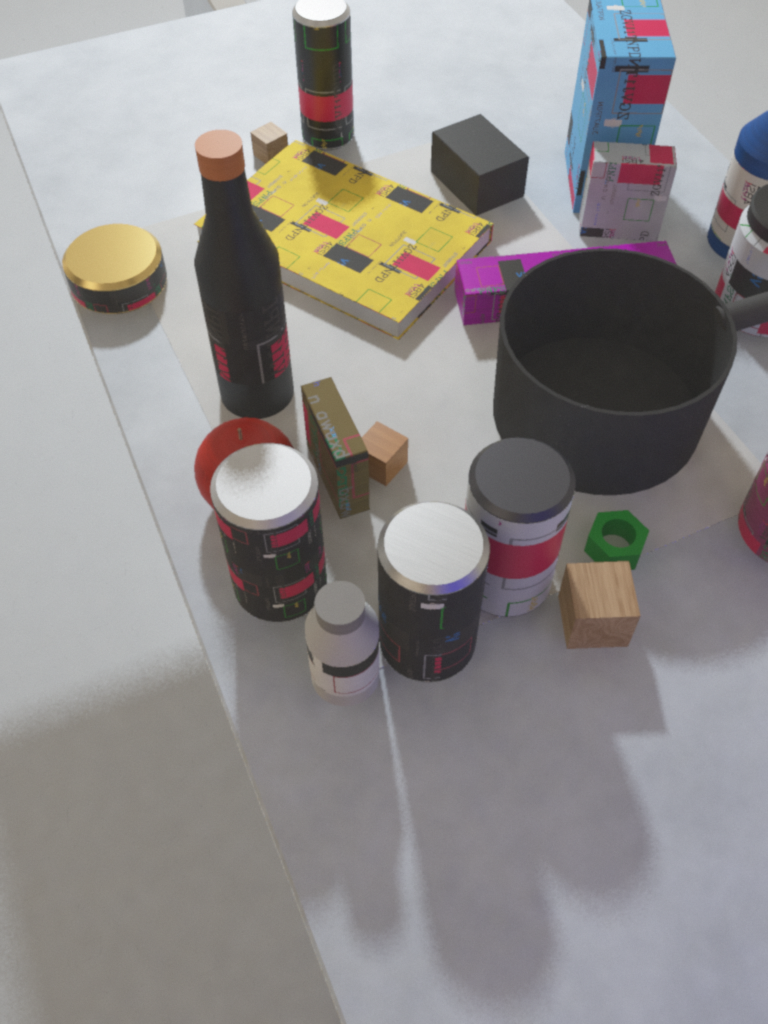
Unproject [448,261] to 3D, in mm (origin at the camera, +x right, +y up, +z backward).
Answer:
(56, 219, -886)

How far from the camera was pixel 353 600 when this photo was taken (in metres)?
0.603

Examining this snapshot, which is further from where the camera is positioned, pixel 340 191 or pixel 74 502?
pixel 74 502

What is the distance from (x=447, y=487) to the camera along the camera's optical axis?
2.528 ft

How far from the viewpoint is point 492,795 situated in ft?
2.077

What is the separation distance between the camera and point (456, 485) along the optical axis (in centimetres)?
77.2

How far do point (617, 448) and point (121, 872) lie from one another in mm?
912

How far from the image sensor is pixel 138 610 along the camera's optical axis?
59.56 inches

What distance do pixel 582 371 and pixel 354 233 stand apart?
0.799 feet

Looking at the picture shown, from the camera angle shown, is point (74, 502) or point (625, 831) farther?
point (74, 502)

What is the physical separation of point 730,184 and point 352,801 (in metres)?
0.610

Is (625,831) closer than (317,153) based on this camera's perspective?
Yes

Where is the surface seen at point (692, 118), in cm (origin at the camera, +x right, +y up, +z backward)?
(67.4, 86.0, -222.0)

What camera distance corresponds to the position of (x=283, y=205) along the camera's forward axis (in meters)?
0.931

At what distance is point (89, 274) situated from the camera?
0.858 metres

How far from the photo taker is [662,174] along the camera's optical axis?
87.5 cm

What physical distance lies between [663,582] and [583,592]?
0.282 feet
